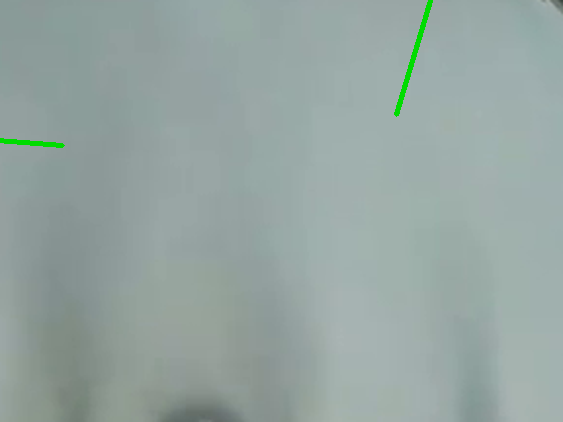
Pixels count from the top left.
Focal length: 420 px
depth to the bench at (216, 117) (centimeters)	17.3
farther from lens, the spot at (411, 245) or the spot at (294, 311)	spot at (411, 245)
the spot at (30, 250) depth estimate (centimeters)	12.9
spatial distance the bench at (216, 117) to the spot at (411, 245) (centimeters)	9.5
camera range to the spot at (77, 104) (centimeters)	16.4
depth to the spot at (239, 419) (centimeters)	11.9
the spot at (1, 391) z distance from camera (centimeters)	10.3
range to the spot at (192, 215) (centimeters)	14.9
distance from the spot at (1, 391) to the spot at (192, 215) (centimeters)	9.2
